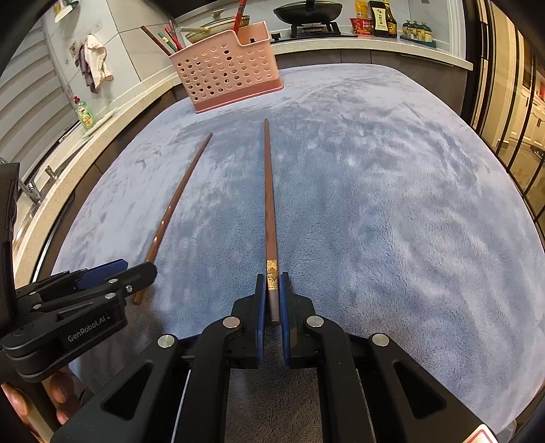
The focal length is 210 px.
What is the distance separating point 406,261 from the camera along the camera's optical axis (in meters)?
0.11

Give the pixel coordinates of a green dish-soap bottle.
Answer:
(83,113)

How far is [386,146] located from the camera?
171mm

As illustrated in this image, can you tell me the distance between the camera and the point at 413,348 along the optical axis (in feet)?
0.26

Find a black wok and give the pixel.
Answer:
(308, 10)

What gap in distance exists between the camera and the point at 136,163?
1.001 ft

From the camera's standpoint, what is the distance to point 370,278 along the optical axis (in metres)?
0.11

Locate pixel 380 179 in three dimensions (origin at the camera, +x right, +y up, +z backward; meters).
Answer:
(0.085, 0.040, -0.149)

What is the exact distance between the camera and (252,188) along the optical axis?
178 mm

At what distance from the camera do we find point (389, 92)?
0.823ft

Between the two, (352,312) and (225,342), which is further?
(352,312)

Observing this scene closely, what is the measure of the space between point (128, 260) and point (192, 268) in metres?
0.09

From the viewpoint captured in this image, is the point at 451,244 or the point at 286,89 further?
the point at 286,89

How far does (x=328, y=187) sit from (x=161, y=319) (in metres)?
0.16

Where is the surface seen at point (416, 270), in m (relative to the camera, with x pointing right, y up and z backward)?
(0.085, -0.025, -0.104)

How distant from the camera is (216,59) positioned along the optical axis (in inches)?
10.59

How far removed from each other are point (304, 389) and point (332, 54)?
87.3 centimetres

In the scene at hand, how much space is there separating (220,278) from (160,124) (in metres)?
0.46
